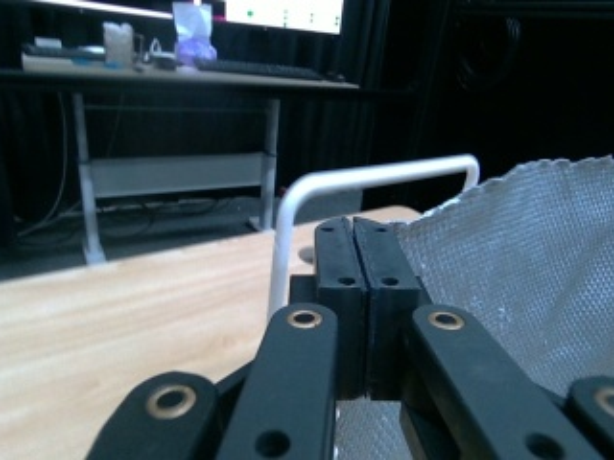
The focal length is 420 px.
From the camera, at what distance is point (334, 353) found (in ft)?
0.21

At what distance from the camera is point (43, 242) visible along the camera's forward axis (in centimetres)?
167.7

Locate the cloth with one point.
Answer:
[557, 259]

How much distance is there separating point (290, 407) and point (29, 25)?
197.6cm

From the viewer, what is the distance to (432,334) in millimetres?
68

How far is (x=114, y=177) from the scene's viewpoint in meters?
1.57

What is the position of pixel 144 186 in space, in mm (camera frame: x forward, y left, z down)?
(1652, 642, -171)

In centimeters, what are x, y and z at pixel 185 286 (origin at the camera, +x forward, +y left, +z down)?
(43.9, 12.8, 6.0)

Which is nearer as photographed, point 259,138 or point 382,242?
point 382,242

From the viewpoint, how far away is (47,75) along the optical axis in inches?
33.59

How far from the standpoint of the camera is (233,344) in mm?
370

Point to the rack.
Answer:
[363,183]

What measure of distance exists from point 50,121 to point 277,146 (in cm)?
108.9

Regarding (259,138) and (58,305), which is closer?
(58,305)

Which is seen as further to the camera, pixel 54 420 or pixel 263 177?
pixel 263 177

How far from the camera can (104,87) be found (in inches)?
36.18

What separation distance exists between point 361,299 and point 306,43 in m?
2.13

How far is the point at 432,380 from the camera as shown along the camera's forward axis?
0.209 ft

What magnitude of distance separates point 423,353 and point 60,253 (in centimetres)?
183.6
